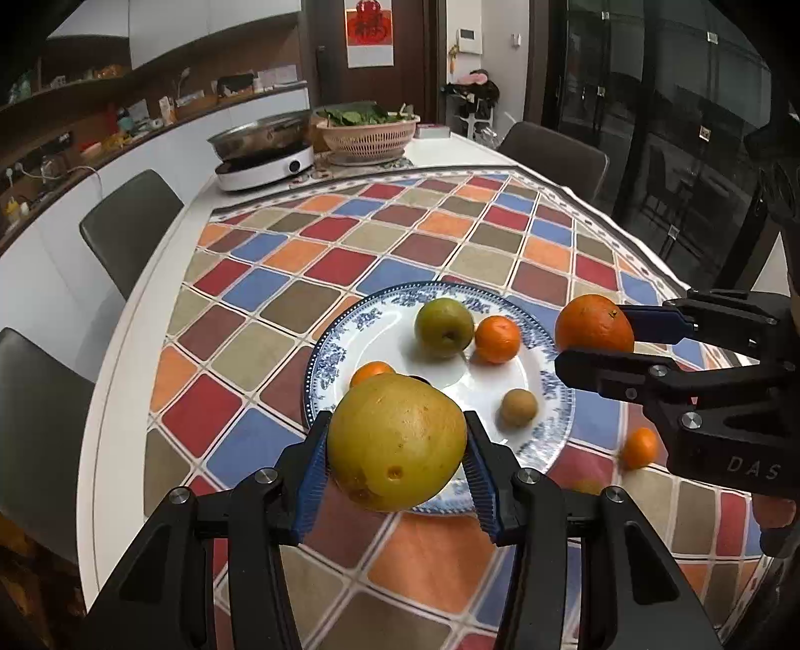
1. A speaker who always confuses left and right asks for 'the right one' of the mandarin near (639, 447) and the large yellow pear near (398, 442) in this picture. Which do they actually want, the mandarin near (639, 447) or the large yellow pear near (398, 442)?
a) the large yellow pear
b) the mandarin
a
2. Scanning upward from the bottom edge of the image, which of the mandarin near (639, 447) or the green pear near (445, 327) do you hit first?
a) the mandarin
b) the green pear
a
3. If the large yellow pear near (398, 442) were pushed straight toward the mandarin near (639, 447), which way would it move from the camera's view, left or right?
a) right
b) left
a
